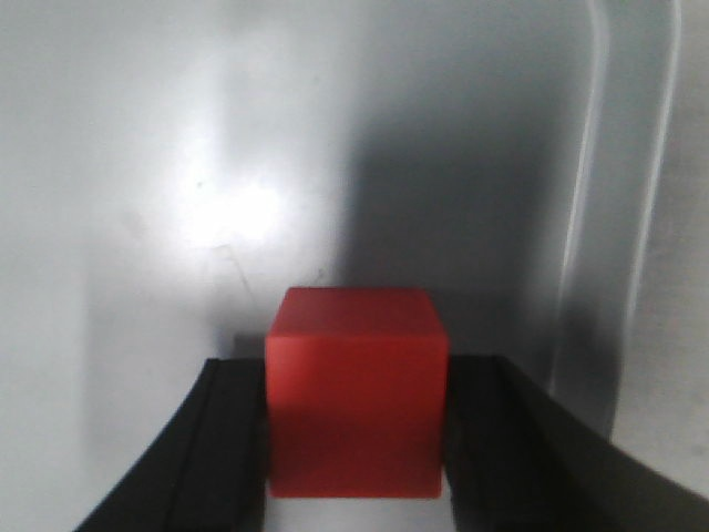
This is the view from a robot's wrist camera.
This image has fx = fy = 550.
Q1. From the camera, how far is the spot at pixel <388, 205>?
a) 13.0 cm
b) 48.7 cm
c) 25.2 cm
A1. a

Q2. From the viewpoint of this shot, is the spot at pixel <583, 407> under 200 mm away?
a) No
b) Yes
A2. b

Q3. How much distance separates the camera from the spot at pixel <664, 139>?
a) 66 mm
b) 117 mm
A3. b

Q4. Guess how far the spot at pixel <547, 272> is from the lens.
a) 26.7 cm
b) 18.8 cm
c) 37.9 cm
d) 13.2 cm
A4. d

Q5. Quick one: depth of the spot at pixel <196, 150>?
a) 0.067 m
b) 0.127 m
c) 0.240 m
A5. b

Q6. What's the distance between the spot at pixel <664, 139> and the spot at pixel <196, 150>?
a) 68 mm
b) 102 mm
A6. b

